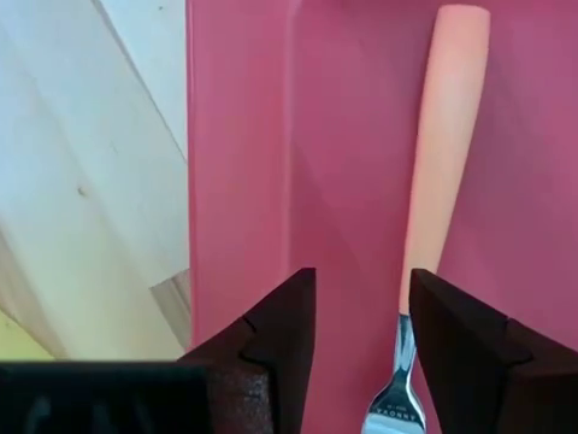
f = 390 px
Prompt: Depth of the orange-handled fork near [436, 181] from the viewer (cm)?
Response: around 13 centimetres

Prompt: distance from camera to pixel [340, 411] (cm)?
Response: around 16 centimetres

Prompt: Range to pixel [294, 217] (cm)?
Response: around 16 centimetres

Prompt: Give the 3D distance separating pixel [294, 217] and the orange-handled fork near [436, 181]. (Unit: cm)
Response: around 6 centimetres

